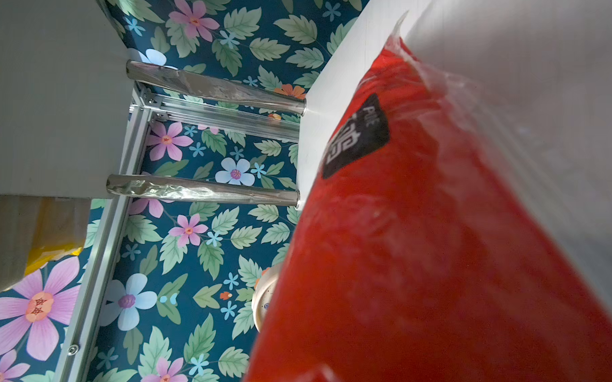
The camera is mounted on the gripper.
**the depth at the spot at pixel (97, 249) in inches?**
~16.5 inches.

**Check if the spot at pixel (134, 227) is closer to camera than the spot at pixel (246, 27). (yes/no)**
No.

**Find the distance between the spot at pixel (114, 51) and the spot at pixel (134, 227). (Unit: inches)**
~12.1 inches.

